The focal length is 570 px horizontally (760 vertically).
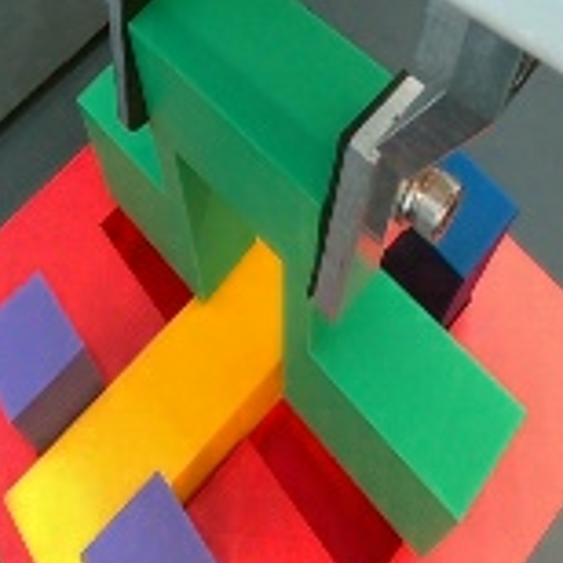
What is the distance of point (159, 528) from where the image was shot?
164 millimetres

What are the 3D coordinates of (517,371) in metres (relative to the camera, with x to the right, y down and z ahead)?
(0.094, 0.027, 0.245)

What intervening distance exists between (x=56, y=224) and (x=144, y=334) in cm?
6.3

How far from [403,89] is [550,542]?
0.719 feet

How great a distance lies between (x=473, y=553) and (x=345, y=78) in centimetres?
14.8

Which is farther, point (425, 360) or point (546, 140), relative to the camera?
point (546, 140)

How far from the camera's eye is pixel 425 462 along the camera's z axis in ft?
0.529

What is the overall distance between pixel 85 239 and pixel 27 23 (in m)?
0.149

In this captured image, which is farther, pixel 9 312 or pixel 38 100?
pixel 38 100

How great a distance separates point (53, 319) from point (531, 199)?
267mm

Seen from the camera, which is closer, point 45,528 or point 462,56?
point 462,56

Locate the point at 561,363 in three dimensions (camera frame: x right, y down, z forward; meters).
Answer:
(0.112, 0.025, 0.247)

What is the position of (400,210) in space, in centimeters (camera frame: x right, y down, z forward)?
(2.3, -1.0, 11.7)

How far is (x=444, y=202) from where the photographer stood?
0.112 m

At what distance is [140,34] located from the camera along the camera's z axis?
0.143 meters

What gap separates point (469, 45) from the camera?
0.304 feet

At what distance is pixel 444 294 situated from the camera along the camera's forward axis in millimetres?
209

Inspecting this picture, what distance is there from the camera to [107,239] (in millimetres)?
258

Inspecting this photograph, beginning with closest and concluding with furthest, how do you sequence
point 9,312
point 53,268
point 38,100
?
point 9,312 → point 53,268 → point 38,100

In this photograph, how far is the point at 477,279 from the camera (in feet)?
0.779

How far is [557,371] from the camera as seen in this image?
0.246 meters

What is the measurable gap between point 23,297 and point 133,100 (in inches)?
2.73

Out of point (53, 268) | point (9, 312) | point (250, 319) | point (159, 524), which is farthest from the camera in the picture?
point (53, 268)
